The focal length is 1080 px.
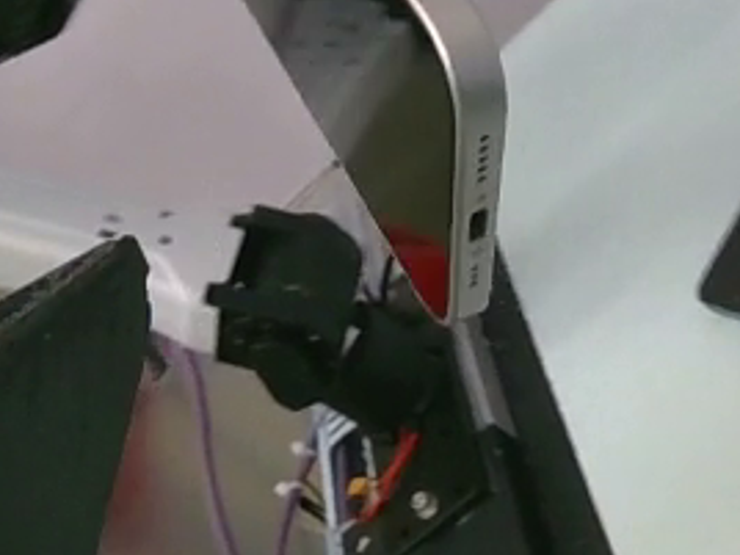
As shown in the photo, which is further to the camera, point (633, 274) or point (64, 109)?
point (64, 109)

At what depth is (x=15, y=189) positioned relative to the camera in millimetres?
584

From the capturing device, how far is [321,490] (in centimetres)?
68.4

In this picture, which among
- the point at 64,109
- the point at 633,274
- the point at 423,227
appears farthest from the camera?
the point at 64,109

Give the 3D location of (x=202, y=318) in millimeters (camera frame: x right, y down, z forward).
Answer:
(-84, 19, 571)

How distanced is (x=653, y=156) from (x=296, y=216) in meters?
0.208

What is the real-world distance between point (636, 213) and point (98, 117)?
1.531ft

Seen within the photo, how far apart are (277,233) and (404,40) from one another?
44.8 cm

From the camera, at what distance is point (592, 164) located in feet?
2.150

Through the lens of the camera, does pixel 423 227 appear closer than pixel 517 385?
Yes

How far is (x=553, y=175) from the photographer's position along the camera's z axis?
2.236 ft

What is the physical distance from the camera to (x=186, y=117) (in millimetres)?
884

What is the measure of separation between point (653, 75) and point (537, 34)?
15.5cm

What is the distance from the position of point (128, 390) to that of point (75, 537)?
2.2 centimetres

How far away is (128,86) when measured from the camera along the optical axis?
2.824ft

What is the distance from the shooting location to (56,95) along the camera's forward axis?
2.816ft

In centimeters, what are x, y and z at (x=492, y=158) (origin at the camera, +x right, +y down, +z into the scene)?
(1.8, -1.8, 15.7)

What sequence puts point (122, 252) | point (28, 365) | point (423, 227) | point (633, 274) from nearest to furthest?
point (28, 365), point (122, 252), point (423, 227), point (633, 274)

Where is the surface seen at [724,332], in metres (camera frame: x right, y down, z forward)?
(0.169, 0.026, 0.509)

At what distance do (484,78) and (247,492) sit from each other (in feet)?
2.081

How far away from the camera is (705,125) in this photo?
0.593 metres

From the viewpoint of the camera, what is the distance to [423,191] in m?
0.170
